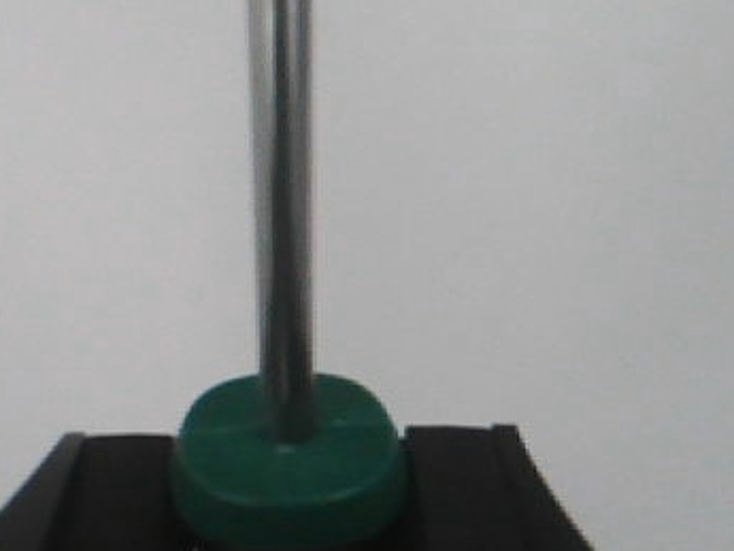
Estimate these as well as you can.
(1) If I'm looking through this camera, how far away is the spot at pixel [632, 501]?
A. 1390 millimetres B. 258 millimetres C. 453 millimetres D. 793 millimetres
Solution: B
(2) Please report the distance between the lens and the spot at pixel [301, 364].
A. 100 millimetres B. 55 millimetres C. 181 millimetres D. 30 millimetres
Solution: A
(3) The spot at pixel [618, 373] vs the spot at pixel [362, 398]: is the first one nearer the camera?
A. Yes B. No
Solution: B
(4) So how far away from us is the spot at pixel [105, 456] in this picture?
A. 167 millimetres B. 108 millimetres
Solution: B
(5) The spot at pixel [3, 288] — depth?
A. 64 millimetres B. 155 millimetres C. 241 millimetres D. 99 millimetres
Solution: C
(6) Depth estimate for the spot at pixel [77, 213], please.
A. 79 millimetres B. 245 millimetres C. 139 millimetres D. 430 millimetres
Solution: B
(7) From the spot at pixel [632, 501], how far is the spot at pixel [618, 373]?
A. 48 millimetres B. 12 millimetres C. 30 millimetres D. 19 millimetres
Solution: C
